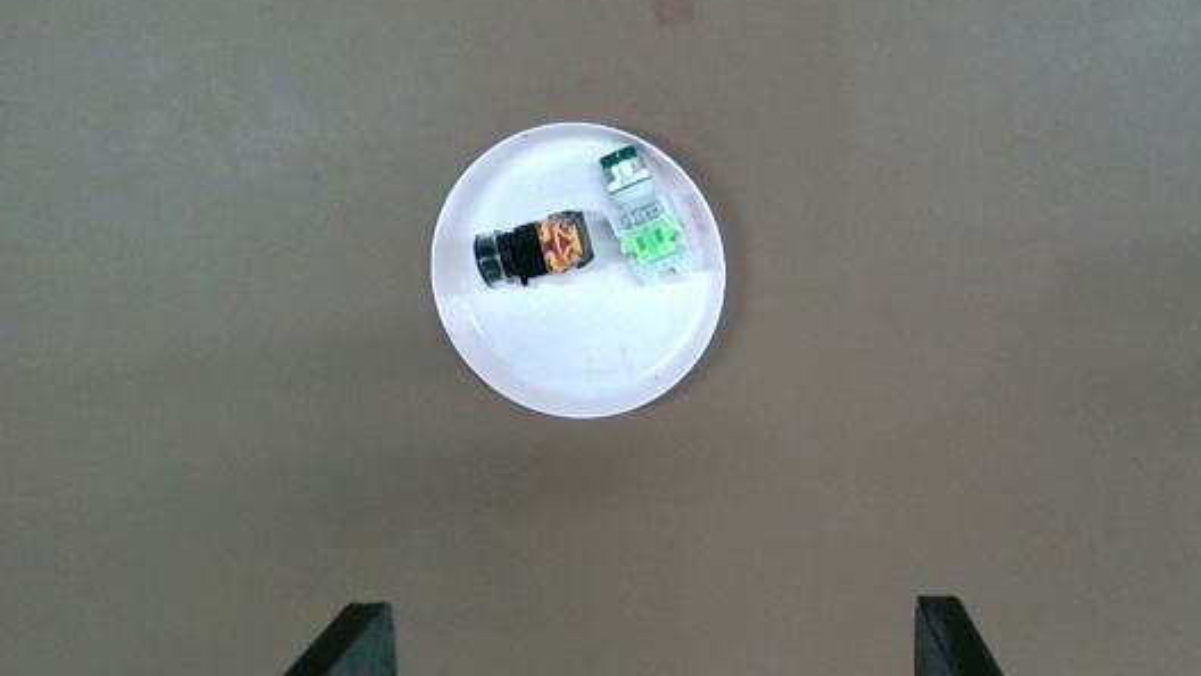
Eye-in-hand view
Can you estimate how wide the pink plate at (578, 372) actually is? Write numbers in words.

nineteen centimetres

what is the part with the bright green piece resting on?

It's resting on a round white plate.

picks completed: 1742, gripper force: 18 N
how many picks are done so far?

1742 picks

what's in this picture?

A round white plate on a plain brown surface holds two small switch-like parts, one black and orange and one pale with green, with two dark gripper tips at the bottom edge.

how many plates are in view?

one

